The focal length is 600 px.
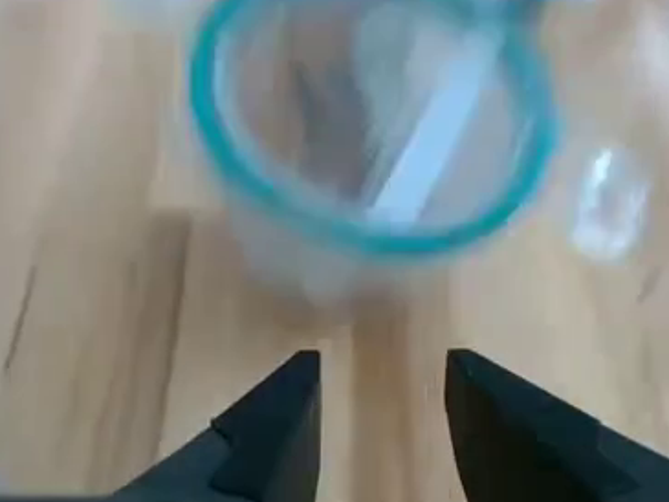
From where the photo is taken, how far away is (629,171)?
315 millimetres

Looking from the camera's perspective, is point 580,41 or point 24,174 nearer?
point 24,174

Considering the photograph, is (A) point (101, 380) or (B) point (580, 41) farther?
(B) point (580, 41)

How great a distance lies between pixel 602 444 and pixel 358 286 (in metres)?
0.19

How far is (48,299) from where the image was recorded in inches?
9.01

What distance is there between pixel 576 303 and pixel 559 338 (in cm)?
2.1

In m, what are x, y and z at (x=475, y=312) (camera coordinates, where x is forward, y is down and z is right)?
(0.258, 0.027, 0.061)

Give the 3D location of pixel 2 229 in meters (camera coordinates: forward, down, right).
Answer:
(0.239, -0.008, -0.134)

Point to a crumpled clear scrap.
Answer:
[603, 200]

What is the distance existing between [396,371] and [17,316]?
0.15 metres

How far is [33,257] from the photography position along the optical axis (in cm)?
23.6

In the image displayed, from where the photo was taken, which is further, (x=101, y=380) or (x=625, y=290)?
(x=625, y=290)

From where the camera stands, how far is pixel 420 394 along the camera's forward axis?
0.776ft

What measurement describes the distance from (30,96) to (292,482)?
0.26 m

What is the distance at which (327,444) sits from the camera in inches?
8.76

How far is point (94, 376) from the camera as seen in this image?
0.717 feet

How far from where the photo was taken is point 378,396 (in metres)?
0.23

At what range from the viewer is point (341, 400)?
23.1cm
